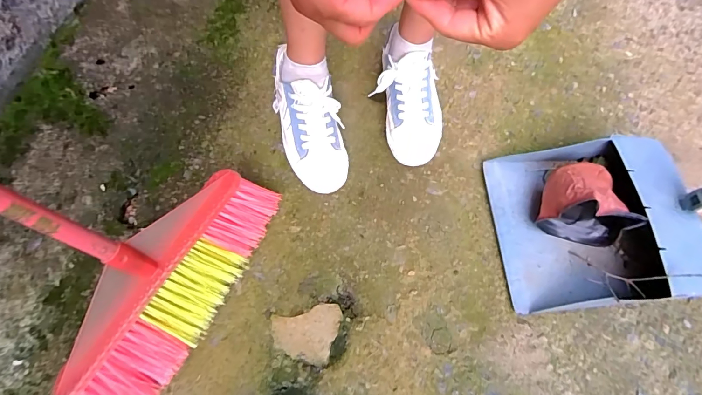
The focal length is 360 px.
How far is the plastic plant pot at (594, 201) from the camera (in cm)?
51.4
